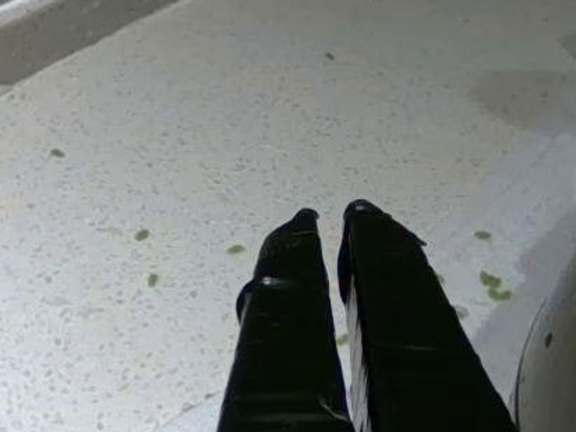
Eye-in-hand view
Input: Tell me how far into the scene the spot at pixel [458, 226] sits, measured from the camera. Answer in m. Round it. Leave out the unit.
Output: 0.46
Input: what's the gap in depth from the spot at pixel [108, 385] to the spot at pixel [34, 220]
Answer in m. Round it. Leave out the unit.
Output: 0.08
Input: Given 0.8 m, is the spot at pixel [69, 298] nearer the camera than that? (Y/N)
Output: Y
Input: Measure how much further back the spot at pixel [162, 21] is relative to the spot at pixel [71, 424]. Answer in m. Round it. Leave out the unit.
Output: 0.25
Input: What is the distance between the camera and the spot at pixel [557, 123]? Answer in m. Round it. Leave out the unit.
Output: 0.53
